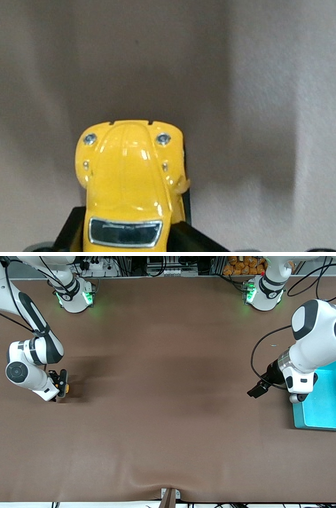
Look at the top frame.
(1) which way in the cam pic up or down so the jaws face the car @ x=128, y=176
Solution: up
